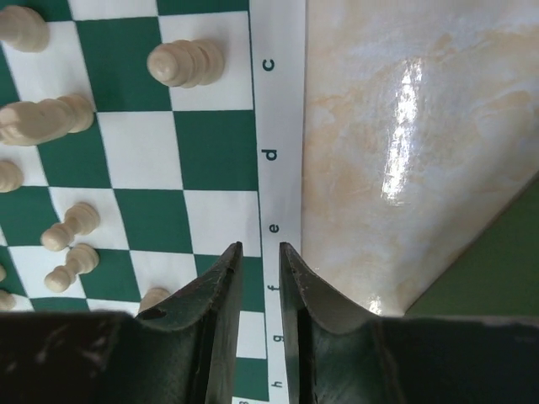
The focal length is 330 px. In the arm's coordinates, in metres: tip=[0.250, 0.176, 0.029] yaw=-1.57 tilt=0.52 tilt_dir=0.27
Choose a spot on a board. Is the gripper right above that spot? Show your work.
Board: at (282, 109)
Going straight down, the gripper lands at: (266, 232)
Error right in the image ≈ 0.006 m
Error up in the image ≈ 0.060 m
Image right, in the arm's axes = (cos(yaw), sin(yaw)) = (cos(-1.57), sin(-1.57)) = (0.001, -1.000)
Image up, in the arm's axes = (-sin(yaw), cos(yaw)) = (1.000, 0.001)
Move = error right × image right + error up × image up = 0.006 × (0.001, -1.000) + 0.060 × (1.000, 0.001) = (0.060, -0.006) m
New position = tip + move = (0.250, 0.176) + (0.060, -0.006) = (0.310, 0.170) m
Distance to move = √(0.060² + (-0.006)²) = 0.060 m
Lined up (within 0.02 m)? 0.060 ≥ 0.02, so no
